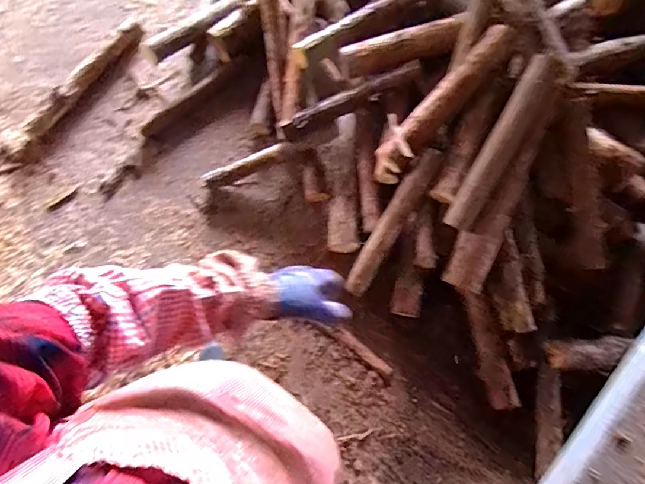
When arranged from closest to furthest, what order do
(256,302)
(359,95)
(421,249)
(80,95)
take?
(256,302) < (421,249) < (359,95) < (80,95)

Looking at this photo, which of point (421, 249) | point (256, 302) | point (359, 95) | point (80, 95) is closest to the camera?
point (256, 302)

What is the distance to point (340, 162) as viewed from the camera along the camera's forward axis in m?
1.498

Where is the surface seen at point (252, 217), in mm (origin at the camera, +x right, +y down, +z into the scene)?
(-255, -89, 1504)

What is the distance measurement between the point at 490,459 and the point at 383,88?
3.962 ft

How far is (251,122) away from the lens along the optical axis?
1.551 meters

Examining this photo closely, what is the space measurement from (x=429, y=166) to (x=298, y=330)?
2.157 ft

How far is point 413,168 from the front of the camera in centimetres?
132.8

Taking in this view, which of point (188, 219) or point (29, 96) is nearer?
point (188, 219)

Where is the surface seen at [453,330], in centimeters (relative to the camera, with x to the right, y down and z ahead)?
(41.0, 27.9, 137.0)

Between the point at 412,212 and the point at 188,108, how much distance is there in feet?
3.155

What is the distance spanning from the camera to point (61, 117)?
5.289 ft

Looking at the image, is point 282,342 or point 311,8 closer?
point 282,342

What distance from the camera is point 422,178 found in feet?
4.339

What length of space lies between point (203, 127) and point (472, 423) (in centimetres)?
142.8

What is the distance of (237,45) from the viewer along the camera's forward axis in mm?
1659

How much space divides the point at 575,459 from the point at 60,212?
1674 mm

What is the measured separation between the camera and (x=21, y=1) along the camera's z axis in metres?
1.771

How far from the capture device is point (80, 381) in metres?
0.308

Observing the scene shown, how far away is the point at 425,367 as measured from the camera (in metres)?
1.399

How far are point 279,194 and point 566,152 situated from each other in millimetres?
934

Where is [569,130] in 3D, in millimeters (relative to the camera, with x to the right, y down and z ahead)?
(762, -345, 1371)

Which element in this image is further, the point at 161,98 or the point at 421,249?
the point at 161,98
